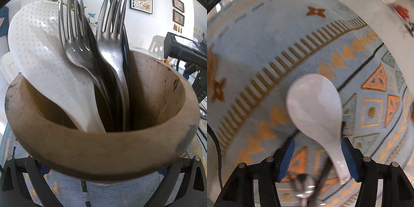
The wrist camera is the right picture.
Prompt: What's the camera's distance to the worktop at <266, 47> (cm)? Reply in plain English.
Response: The distance from the camera to the worktop at <266, 47> is 10.7cm.

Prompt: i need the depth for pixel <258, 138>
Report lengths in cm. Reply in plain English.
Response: Pixel <258, 138> is at a depth of 10.4cm.

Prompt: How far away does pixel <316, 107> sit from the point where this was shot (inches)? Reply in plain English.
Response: The distance between the lens and pixel <316, 107> is 4.5in.

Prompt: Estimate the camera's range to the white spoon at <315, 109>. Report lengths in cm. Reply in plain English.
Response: The estimated depth of the white spoon at <315, 109> from the camera is 11.5cm.

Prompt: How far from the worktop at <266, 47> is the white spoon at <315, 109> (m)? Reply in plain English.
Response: Between the white spoon at <315, 109> and the worktop at <266, 47>, the distance is 0.102m.

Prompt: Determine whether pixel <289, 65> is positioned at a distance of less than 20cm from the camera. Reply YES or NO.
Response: YES.

